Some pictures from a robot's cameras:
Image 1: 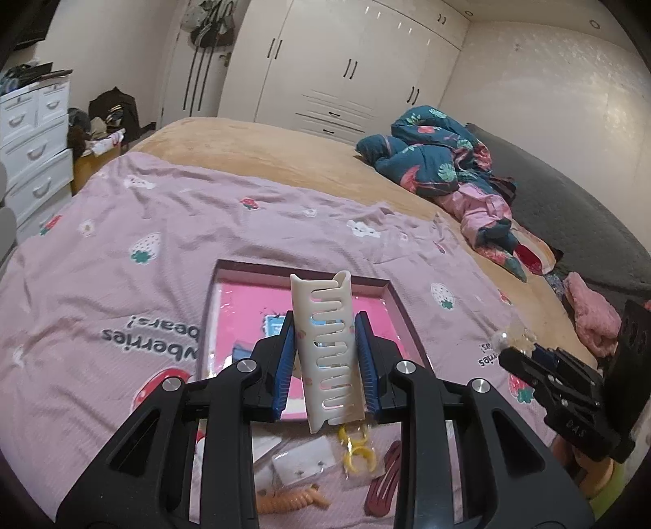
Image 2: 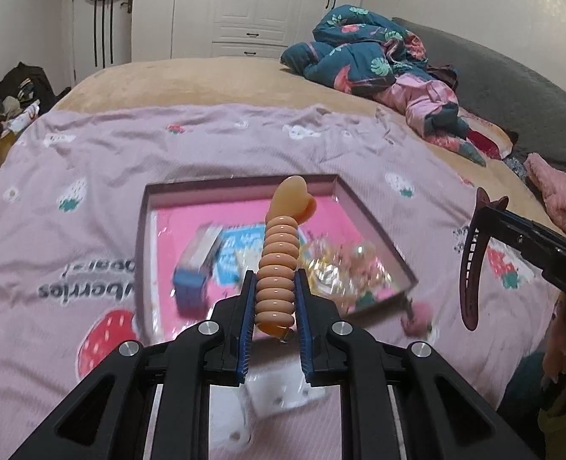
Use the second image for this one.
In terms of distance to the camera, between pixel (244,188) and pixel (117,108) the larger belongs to pixel (117,108).
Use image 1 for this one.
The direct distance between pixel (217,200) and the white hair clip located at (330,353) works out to 502 millimetres.
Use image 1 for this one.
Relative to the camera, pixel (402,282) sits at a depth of 503 millimetres.
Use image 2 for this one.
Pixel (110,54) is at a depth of 1982 millimetres.
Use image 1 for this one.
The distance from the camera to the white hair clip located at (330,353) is 103 millimetres.
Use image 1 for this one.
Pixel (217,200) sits 509 millimetres from the camera.
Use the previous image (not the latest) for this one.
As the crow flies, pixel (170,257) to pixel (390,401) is 384 millimetres.
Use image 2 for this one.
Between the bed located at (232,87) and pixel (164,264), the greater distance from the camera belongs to the bed located at (232,87).
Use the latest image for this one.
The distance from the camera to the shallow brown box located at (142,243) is 263 millimetres.
